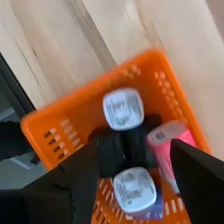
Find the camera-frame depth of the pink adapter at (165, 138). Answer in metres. 0.15m
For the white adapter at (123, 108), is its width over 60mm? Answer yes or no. No
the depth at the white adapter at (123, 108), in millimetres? 155mm
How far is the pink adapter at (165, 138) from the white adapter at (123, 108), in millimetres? 39mm
